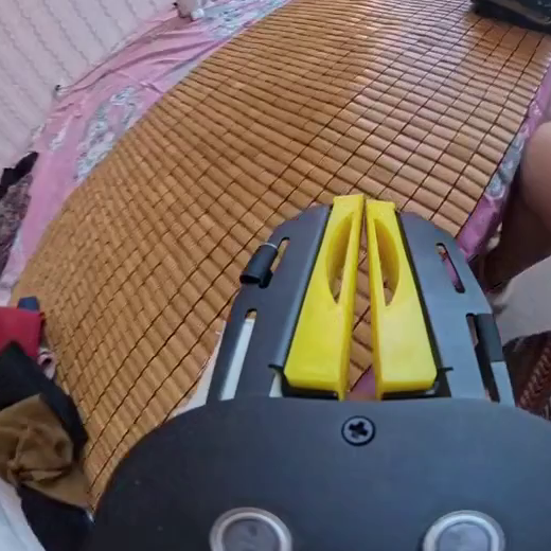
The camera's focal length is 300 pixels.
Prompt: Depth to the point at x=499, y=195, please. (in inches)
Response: The depth is 13.0 in.

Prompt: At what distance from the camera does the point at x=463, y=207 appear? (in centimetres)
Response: The depth is 32.3 cm.

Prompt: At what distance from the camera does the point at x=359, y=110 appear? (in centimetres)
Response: The camera is 43.8 cm from the point at x=359, y=110.

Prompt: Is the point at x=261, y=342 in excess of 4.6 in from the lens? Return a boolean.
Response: false

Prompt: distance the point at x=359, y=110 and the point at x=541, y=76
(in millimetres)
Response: About 369 mm, straight-line.

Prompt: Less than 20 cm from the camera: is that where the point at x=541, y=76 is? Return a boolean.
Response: false

